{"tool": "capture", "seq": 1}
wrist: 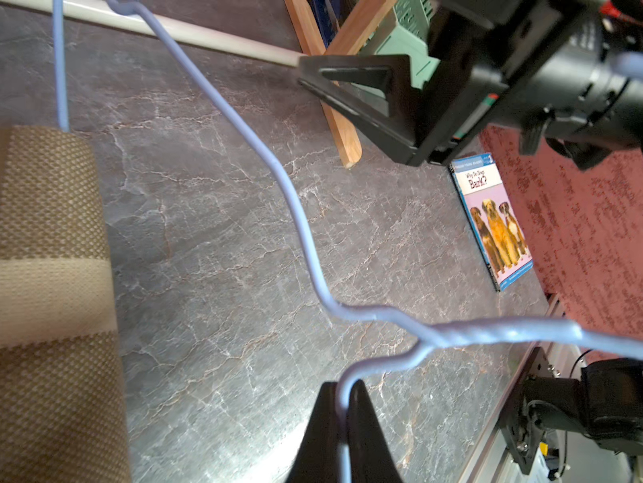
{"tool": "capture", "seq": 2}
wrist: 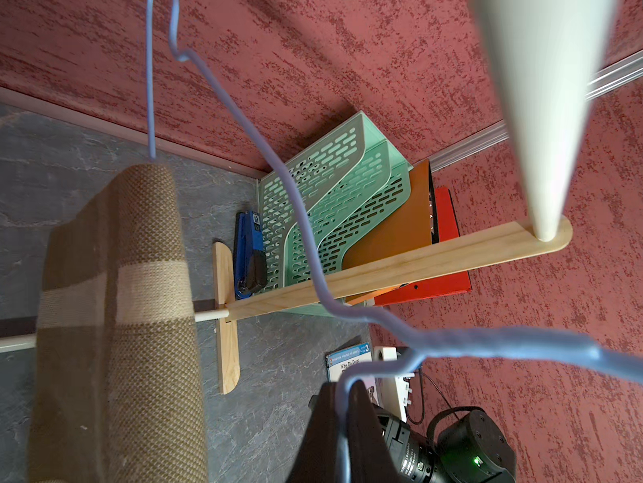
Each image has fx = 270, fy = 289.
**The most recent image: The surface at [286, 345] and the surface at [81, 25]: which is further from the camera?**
surface at [286, 345]

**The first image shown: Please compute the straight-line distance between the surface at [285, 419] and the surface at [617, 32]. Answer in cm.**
27.8

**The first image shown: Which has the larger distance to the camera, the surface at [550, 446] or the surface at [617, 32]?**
surface at [550, 446]

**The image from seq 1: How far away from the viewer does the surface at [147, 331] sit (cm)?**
17.7

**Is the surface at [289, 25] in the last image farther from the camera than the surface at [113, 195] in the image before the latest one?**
Yes

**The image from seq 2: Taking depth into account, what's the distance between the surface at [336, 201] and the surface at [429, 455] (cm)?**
39.9

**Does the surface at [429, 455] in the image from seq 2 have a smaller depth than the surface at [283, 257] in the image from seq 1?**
No

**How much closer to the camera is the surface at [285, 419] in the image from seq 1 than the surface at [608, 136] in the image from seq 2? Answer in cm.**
29.7

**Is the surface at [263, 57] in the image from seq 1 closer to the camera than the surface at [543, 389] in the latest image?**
Yes

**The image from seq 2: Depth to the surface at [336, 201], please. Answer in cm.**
53.7

